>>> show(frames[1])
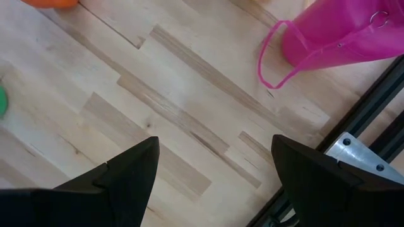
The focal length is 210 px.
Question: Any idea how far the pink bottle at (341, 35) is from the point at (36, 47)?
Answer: roughly 0.370 m

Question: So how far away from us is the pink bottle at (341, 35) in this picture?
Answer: roughly 0.150 m

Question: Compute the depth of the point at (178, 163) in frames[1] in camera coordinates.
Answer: roughly 0.299 m

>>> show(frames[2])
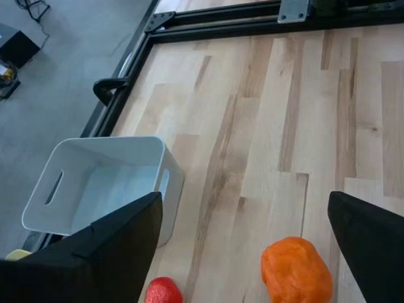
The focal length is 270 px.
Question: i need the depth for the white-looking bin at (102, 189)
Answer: roughly 0.461 m

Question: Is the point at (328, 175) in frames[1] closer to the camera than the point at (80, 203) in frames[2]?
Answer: yep

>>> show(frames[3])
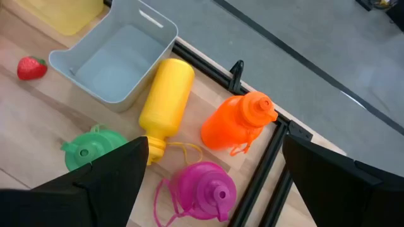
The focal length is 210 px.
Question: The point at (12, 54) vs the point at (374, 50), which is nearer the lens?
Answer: the point at (12, 54)

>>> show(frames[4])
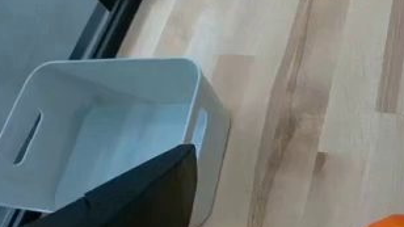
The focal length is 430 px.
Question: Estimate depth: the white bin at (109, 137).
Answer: roughly 0.480 m

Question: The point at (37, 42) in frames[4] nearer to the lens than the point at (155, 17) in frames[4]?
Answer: nope

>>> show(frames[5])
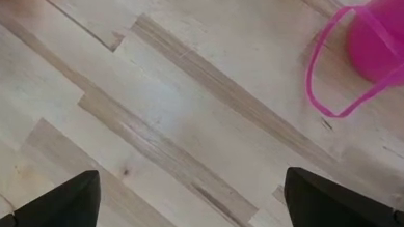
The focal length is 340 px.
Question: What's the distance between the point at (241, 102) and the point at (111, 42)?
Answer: roughly 0.125 m

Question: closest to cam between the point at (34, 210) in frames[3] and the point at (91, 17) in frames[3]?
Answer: the point at (34, 210) in frames[3]

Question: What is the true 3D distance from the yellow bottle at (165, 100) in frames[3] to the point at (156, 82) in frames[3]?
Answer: roughly 0.043 m

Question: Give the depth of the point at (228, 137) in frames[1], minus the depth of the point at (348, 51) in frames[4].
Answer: -0.102 m

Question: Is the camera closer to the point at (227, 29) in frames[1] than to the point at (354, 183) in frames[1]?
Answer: nope

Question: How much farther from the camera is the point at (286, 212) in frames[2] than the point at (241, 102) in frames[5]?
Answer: 0.048 m

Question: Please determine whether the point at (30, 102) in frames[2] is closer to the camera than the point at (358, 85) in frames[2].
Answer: nope

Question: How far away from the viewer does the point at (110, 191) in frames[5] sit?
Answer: roughly 0.299 m

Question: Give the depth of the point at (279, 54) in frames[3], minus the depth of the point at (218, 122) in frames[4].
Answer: 1.272 m

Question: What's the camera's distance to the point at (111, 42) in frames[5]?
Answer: roughly 0.296 m

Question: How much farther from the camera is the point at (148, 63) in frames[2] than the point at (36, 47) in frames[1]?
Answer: 0.297 m

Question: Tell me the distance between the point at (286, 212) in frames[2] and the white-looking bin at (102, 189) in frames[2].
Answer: roughly 0.298 m

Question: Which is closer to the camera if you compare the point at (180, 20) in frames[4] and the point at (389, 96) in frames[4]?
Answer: the point at (389, 96) in frames[4]

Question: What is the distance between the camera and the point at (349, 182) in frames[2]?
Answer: roughly 0.328 m

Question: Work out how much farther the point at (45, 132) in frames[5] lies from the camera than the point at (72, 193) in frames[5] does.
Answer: roughly 0.218 m

